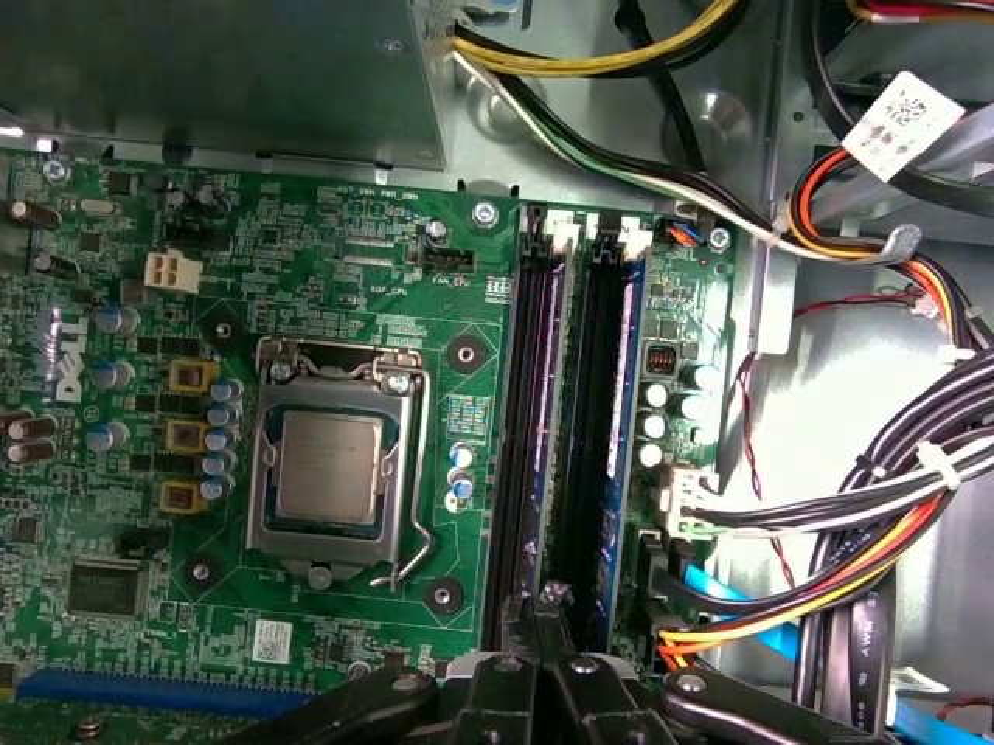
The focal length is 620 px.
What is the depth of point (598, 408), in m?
0.18
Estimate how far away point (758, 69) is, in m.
0.20
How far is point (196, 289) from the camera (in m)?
0.19
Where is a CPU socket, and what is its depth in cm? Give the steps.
Pixel: (339, 443)
Endpoints: (331, 576), (344, 345)
Apparent span = √((344 − 331)² + (576 − 345)²) = 231 px
True span ≈ 7.1 cm
Distance = focal length × true span ÷ apparent span = 620 × 7.1 ÷ 231 = 19.1 cm
